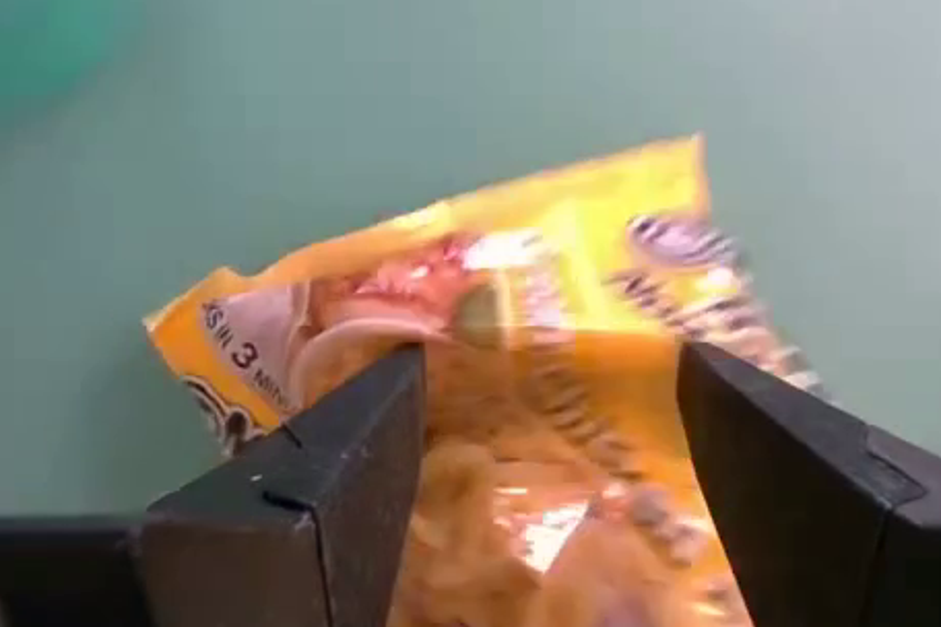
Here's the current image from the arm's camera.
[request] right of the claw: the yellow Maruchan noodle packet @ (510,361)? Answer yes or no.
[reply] No
